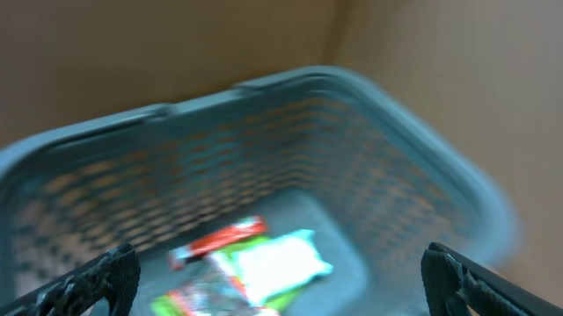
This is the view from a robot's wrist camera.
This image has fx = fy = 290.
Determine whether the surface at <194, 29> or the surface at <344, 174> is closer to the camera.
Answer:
the surface at <194, 29>
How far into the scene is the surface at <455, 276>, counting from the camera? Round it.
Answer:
8 cm
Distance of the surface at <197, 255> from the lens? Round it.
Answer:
44 cm
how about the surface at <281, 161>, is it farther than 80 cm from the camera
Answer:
no
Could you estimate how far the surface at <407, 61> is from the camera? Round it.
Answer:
47 cm
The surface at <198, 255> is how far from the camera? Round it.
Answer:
44 cm
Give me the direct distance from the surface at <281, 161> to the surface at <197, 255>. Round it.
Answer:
20 cm
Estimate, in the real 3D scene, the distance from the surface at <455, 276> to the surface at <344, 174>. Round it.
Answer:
38 cm
